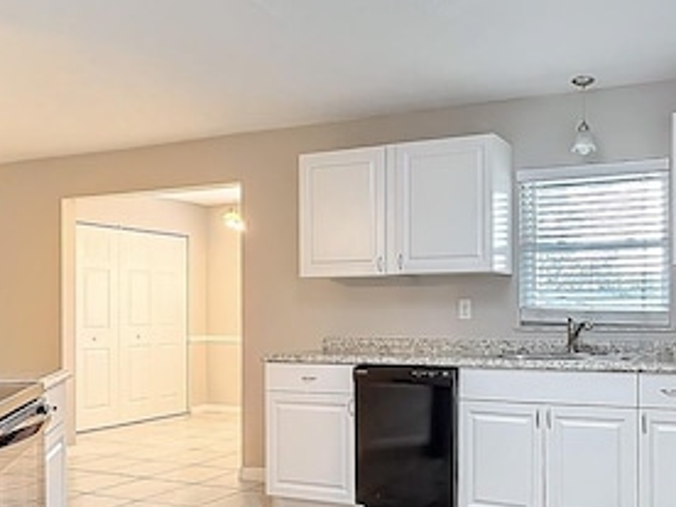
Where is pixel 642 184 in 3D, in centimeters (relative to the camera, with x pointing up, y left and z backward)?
(38, -167, -377)

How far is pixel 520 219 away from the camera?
4127 millimetres

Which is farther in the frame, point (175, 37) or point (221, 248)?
point (221, 248)

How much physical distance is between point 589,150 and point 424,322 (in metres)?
1.42

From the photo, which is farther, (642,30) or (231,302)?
(231,302)

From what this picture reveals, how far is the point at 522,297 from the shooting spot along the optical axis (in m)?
4.07

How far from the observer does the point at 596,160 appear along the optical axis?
3.90 metres

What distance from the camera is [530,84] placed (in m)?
3.96

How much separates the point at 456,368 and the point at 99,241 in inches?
205

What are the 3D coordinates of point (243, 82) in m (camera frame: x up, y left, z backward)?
(0.89, 0.46, -4.24)

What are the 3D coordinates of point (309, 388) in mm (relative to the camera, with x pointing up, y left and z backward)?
(-772, 142, -4081)

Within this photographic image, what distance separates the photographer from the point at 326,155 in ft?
14.8

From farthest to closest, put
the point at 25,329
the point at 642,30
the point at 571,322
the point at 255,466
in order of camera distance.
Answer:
the point at 25,329 → the point at 255,466 → the point at 571,322 → the point at 642,30

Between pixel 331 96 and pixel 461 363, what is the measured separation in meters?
1.78

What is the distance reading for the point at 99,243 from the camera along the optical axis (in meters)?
7.85

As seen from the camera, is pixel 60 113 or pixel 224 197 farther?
pixel 224 197

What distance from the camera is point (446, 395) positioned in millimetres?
3545

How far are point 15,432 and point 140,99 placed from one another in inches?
116

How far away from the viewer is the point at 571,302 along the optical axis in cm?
392

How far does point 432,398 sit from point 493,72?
1.72 m

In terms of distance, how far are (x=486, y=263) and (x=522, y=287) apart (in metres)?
0.36

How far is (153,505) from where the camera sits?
436cm

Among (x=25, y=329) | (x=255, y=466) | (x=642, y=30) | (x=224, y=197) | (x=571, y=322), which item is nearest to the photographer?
(x=642, y=30)
